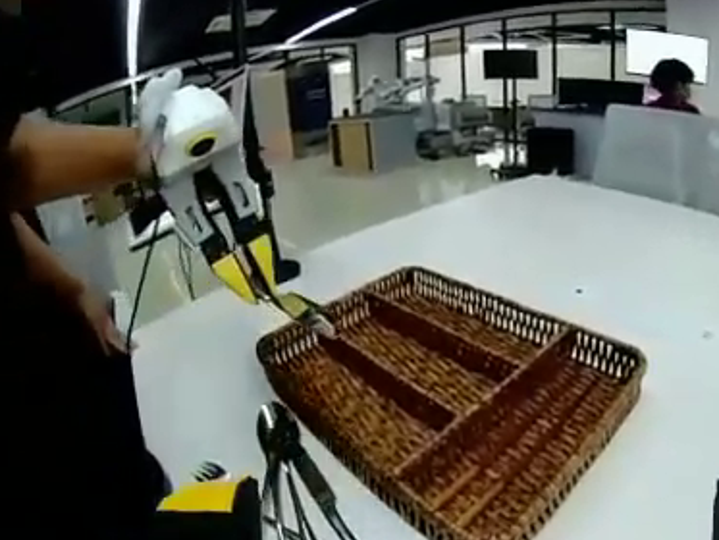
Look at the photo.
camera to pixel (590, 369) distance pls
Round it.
The distance from the camera to pixel (590, 369) is 37 centimetres.
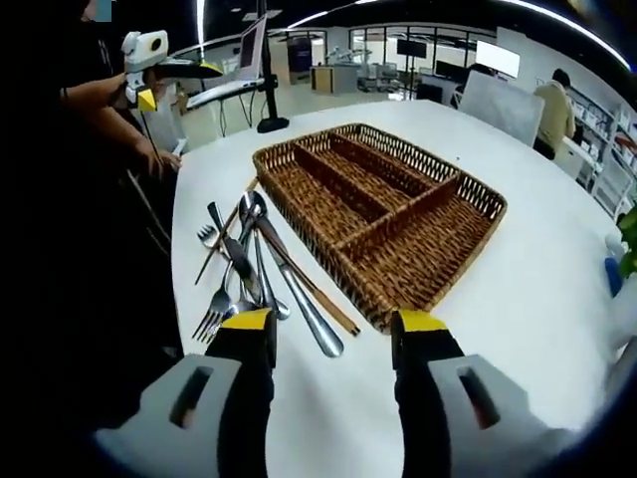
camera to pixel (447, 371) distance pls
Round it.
The distance from the camera to pixel (447, 371) is 5 centimetres.
